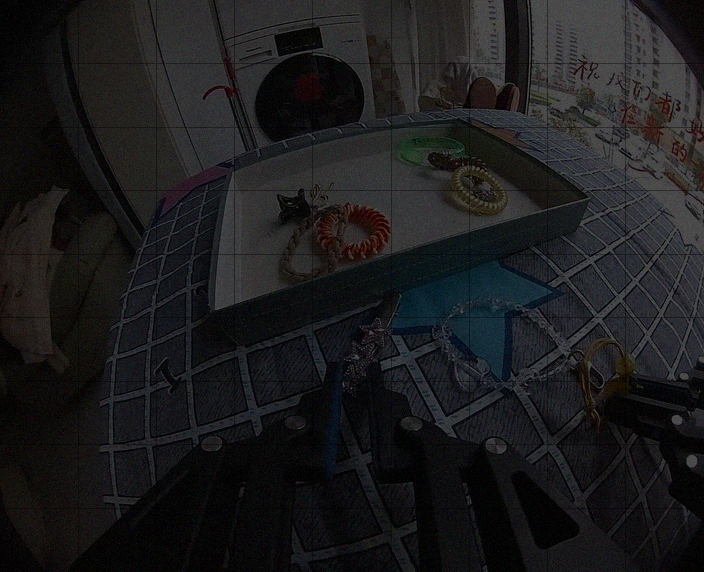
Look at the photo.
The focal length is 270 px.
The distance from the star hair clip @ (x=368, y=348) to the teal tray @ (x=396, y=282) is 4.1 centimeters.
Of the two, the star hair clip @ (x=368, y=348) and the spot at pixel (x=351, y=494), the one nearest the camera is the spot at pixel (x=351, y=494).
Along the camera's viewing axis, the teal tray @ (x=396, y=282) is 15.1 centimeters out.
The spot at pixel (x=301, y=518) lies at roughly 9.2 centimeters from the camera.
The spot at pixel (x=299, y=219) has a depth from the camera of 21.8 centimeters.
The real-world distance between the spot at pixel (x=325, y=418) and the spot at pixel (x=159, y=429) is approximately 13.1 centimeters.
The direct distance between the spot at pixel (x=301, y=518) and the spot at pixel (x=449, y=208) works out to 23.1 centimeters.
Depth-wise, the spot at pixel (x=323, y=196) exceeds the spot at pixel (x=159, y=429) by 10.9 centimeters.
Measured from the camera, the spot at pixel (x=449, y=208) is 20.5 centimeters away.
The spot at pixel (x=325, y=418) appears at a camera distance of 7.9 centimeters.
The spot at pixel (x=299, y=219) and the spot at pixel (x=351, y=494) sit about 20.1 centimeters from each other.
